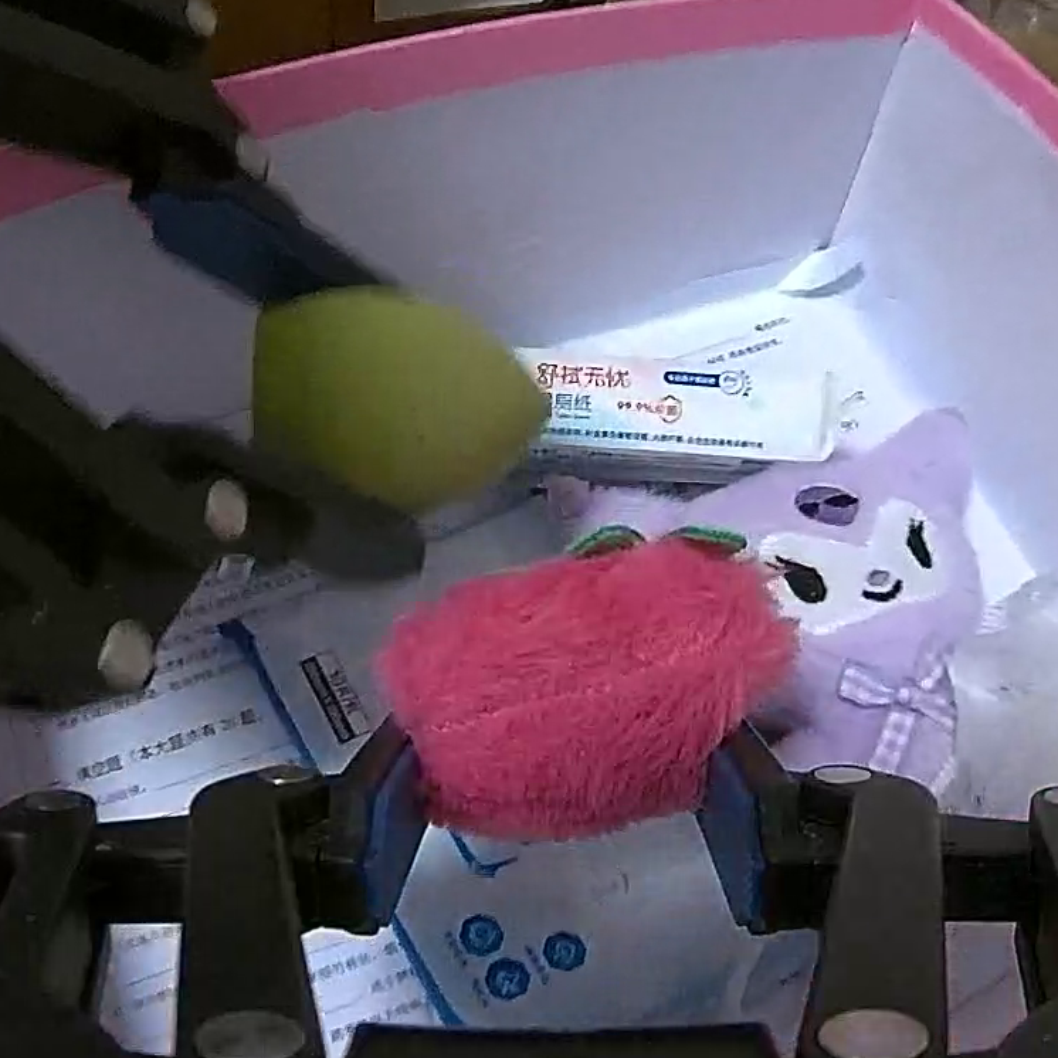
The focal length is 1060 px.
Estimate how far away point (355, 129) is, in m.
0.20
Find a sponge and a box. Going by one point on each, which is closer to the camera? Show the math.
Sponge: at (380, 386), depth ≈ 16.4 cm
Box: at (562, 175), depth ≈ 23.9 cm
Compare the depths: 16.4 < 23.9
Closer: sponge
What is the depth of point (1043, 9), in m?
0.85
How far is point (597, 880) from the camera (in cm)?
19.4
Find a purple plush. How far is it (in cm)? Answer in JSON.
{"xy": [861, 539], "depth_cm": 22.3}
